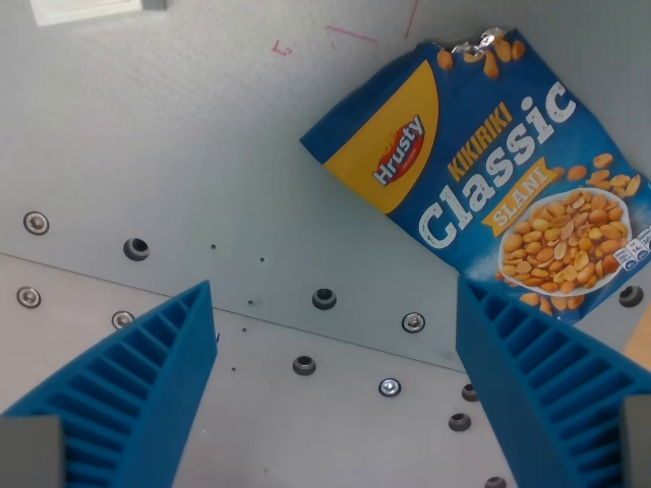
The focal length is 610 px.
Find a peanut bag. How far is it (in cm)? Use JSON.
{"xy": [497, 173], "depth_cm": 38.0}
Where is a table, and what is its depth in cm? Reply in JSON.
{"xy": [182, 133], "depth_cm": 40.8}
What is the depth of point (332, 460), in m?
0.508
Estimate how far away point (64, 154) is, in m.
0.415
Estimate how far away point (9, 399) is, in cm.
49.7
